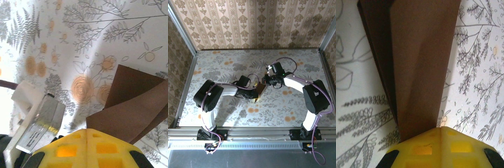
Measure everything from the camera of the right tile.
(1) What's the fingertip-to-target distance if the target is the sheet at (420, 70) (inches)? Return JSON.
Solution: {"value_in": 1.9}
